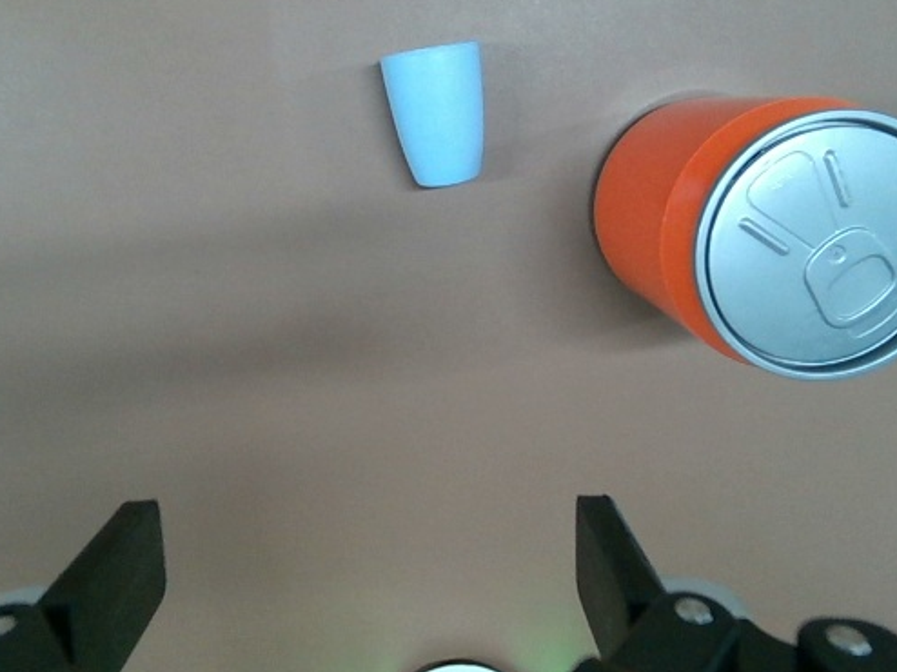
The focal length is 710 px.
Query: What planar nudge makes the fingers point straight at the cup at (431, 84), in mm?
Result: 25 mm to the right; 142 mm up
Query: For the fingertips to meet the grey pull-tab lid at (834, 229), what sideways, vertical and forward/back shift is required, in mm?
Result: 260 mm to the right; 44 mm up; 253 mm forward
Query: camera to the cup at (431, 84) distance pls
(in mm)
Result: 525 mm
